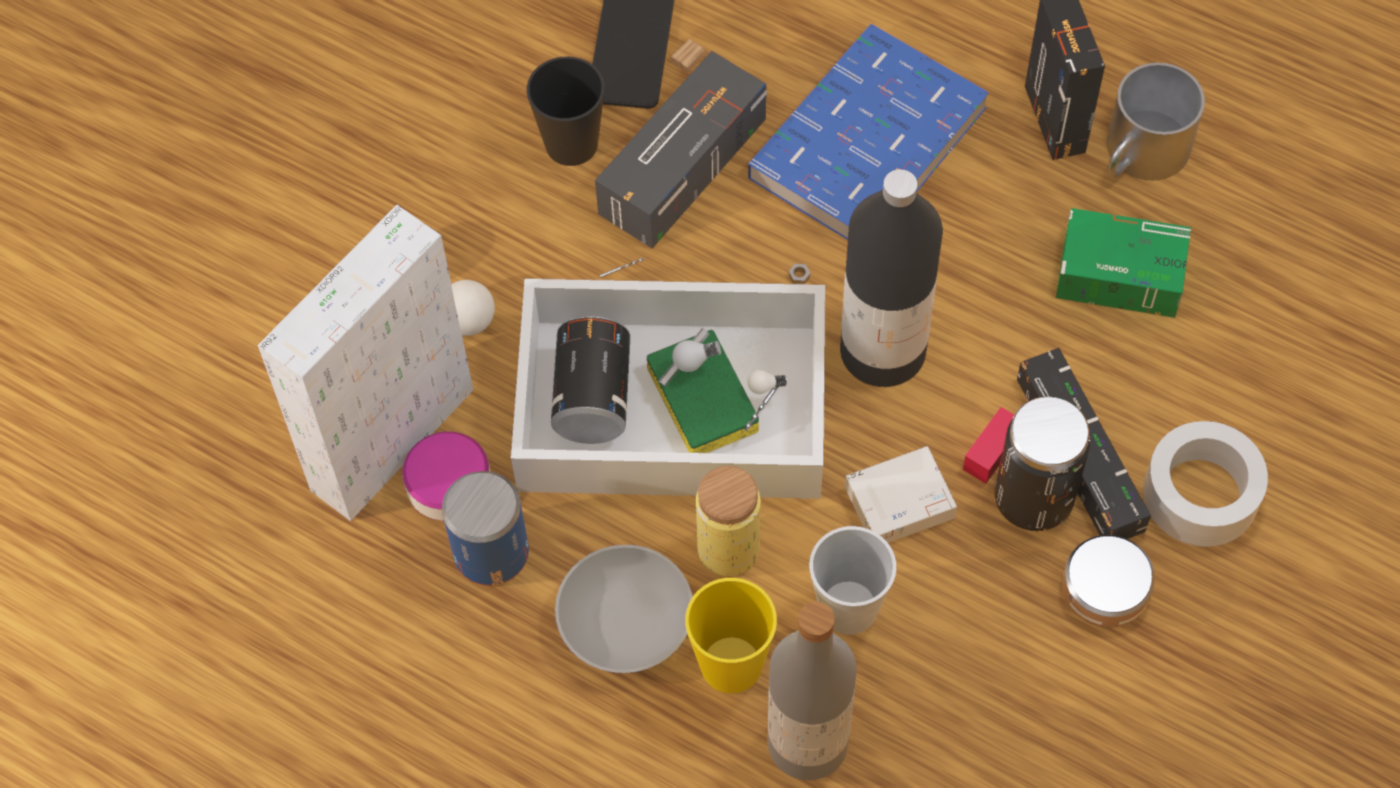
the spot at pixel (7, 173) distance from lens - 2.6 m
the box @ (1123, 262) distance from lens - 2.5 m
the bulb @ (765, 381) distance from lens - 2.4 m
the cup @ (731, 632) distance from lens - 2.3 m
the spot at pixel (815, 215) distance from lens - 2.6 m
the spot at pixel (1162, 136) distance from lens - 2.5 m
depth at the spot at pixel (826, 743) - 2.2 m
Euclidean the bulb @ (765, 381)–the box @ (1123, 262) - 0.4 m
